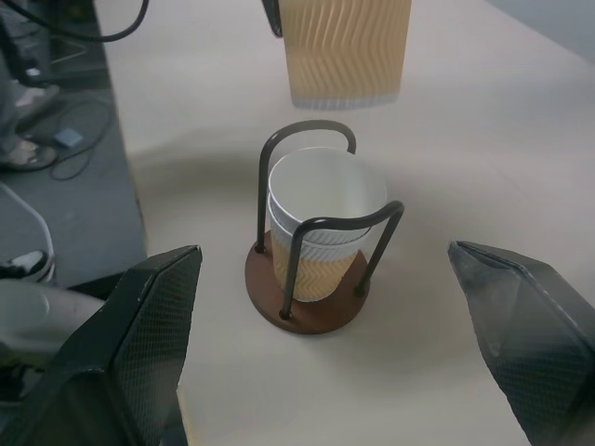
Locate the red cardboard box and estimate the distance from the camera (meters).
This photo doesn't show any red cardboard box.

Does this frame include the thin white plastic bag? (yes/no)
no

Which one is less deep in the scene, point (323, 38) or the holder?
Checking point (323, 38) against the holder, the one with less depth is point (323, 38).

